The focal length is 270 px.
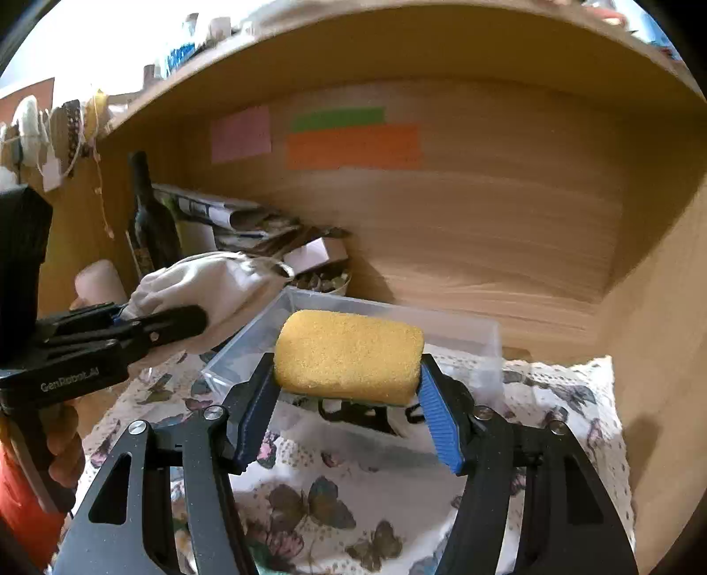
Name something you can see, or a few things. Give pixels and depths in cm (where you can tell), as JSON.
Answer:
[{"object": "clear box", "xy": [464, 327]}, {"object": "butterfly-print cloth", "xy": [332, 500], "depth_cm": 18.0}, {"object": "yellow sponge", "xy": [349, 354], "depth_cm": 10.5}, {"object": "black strap", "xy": [354, 412], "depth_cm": 20.1}]

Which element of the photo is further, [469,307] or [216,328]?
[469,307]

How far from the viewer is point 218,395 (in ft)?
0.77

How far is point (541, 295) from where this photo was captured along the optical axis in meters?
0.34

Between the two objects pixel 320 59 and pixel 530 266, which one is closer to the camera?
pixel 320 59

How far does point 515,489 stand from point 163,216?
501mm

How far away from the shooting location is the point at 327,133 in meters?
0.35

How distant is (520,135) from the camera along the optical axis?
24.8cm

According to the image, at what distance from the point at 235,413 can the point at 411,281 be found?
0.38m

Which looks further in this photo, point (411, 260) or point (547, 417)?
point (411, 260)

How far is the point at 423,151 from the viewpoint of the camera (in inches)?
12.37

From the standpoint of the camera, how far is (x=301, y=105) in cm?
33.5

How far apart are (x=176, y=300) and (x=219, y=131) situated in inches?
16.65

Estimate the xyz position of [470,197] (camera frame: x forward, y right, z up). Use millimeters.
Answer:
(320, 166, 127)

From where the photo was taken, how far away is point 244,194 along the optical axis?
0.45m

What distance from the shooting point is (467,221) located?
338mm

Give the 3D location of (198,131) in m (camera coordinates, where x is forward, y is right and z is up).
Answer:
(0.413, -0.292, 0.321)

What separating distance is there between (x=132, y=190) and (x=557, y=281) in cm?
71.2
